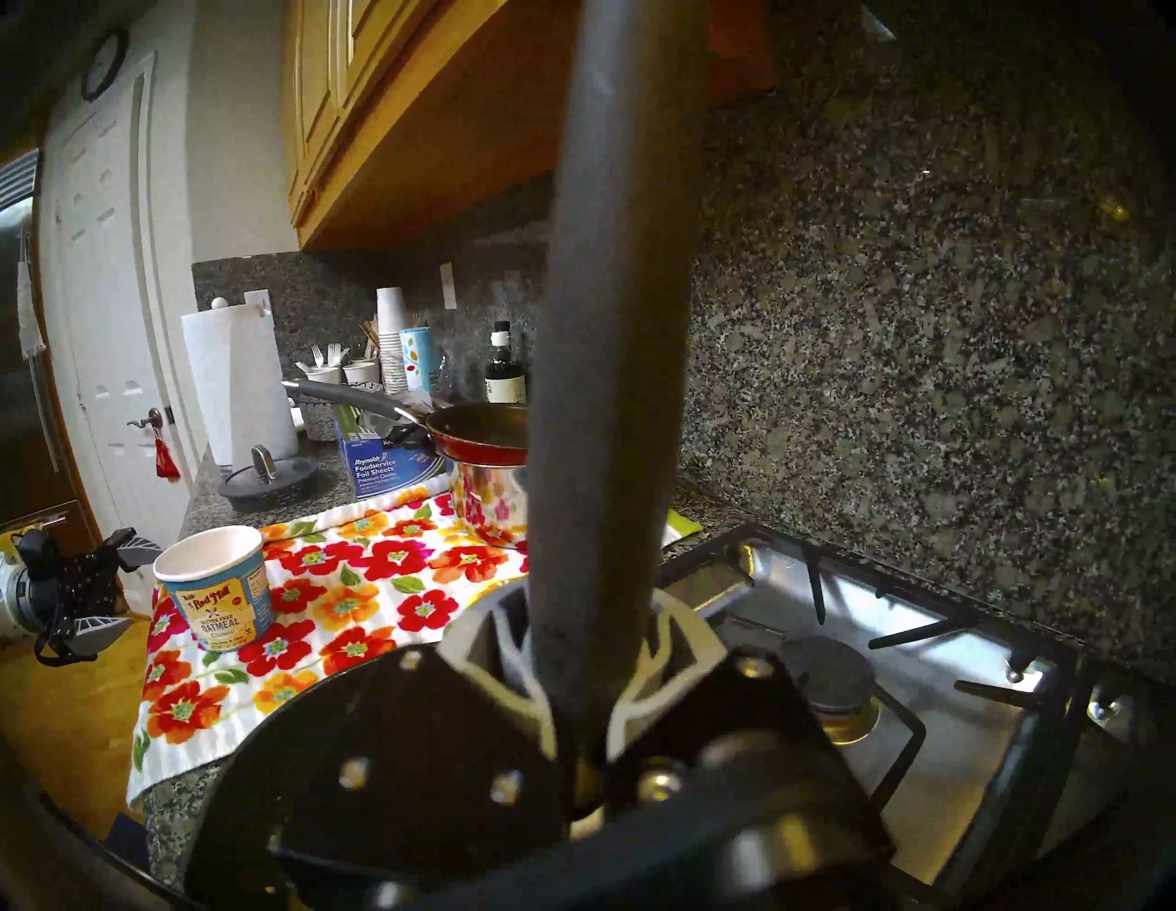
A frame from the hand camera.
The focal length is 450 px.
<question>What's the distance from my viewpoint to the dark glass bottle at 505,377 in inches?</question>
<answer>29.7 in</answer>
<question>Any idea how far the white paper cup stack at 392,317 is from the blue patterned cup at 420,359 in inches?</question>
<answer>7.1 in</answer>
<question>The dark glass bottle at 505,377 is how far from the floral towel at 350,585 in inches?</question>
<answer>16.9 in</answer>
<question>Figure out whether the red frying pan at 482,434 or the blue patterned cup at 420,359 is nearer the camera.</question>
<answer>the red frying pan</answer>
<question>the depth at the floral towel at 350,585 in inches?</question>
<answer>16.9 in</answer>
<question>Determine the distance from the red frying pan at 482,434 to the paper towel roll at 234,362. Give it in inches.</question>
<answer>19.1 in</answer>
